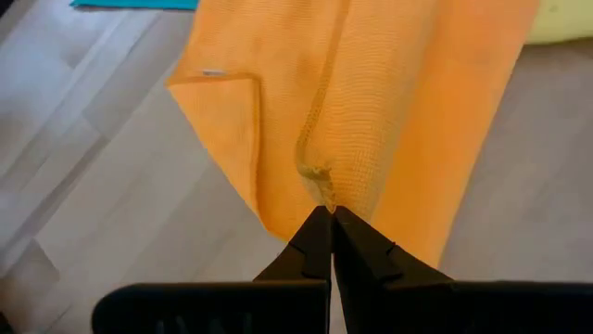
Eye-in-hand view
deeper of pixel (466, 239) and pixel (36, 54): pixel (36, 54)
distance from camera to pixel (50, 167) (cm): 26.6
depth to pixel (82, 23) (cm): 29.9
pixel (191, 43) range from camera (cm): 25.4
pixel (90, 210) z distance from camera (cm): 24.6
